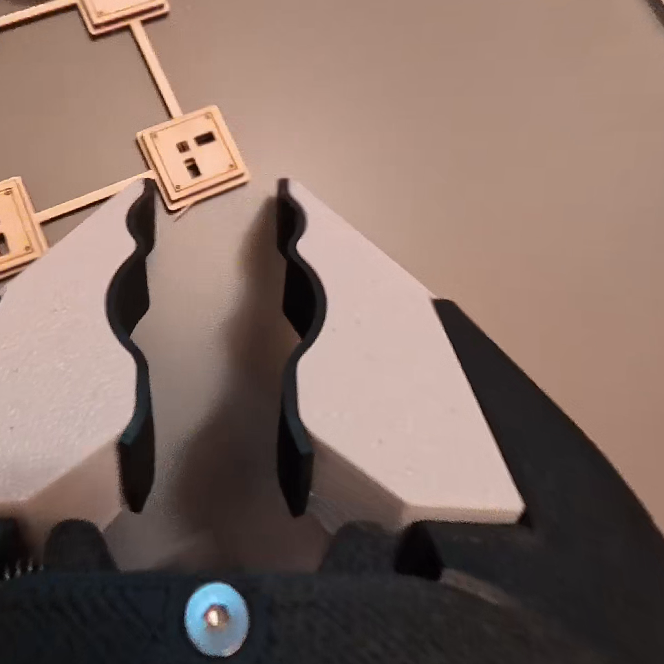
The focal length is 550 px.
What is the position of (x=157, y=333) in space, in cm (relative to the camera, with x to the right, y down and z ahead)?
(-4.7, -0.1, 14.3)

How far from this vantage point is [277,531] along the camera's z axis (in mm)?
149

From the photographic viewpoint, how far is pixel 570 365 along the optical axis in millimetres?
179

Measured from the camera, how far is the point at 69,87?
0.14 metres

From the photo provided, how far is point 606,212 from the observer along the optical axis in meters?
0.19

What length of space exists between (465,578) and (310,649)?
1.9cm

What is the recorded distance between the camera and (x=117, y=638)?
51mm

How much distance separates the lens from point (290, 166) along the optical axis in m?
0.16

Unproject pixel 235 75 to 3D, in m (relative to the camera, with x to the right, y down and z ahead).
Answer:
(-0.030, -0.079, 0.155)

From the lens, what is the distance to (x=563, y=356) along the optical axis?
7.02 inches

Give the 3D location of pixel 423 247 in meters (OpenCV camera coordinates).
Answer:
(0.024, -0.027, 0.169)

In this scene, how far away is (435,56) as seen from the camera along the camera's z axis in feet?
0.58

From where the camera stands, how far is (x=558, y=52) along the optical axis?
18.9cm
